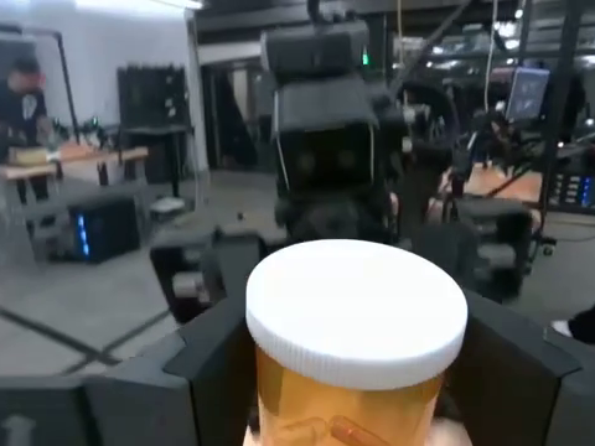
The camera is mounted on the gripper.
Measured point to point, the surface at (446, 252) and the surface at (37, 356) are 9.0 ft apart.
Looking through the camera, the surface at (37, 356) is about 7.5 ft away.
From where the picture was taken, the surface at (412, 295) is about 0.3 ft away.
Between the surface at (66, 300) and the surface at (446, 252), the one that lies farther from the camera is the surface at (66, 300).
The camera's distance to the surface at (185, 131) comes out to 16.3 ft.
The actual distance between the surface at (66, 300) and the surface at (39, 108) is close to 6.6 ft.
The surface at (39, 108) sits 12.5 ft from the camera.
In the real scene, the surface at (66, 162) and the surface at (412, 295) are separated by 12.6 ft, point to point.
